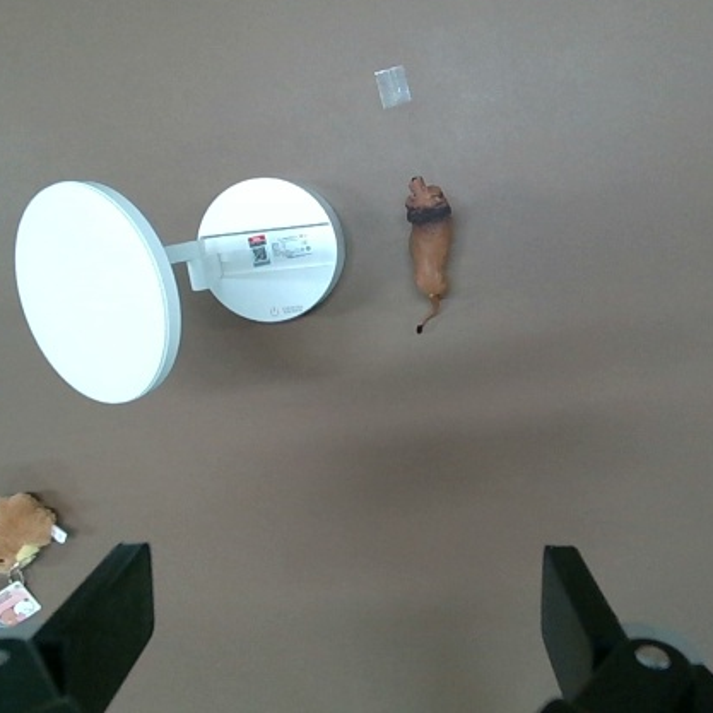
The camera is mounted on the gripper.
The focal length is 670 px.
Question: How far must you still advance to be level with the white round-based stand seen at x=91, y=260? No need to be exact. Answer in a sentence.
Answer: The fingertips would draw even with the white round-based stand seen at x=91, y=260 after a forward move of 18 cm.

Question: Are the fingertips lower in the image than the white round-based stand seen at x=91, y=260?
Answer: Yes.

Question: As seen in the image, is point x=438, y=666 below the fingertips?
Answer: Yes.

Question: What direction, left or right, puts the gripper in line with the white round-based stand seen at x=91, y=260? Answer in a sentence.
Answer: Relative to the end effector, the white round-based stand seen at x=91, y=260 falls on the left.

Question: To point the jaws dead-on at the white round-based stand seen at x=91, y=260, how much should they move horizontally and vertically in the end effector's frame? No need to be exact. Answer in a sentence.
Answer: The sideways and vertical offset from the gripper's axis to the white round-based stand seen at x=91, y=260 is 14 cm to the left and 7 cm up.

